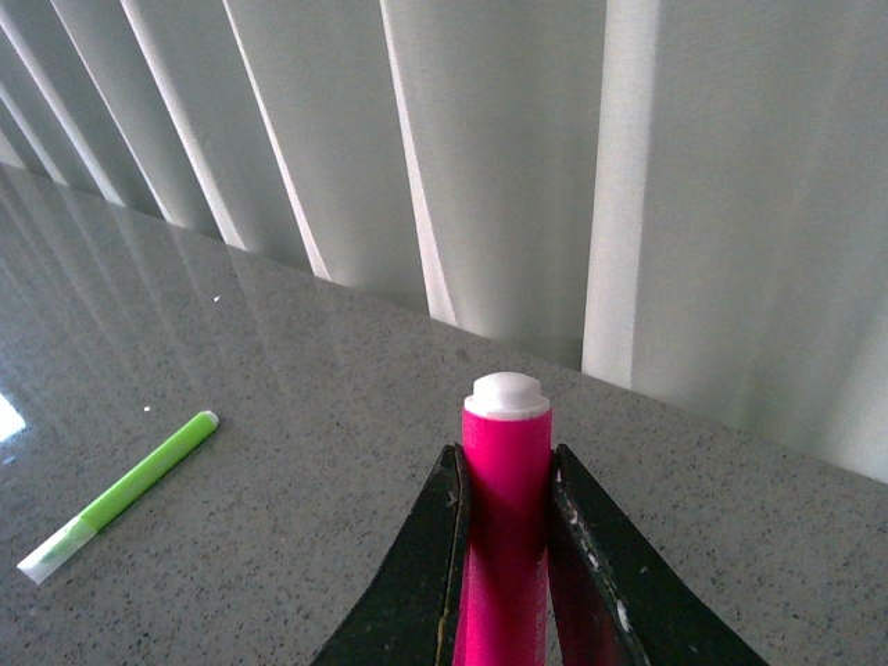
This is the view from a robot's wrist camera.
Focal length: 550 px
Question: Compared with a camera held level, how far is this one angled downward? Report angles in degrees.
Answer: 37

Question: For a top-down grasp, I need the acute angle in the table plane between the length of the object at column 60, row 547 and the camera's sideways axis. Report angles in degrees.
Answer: 56

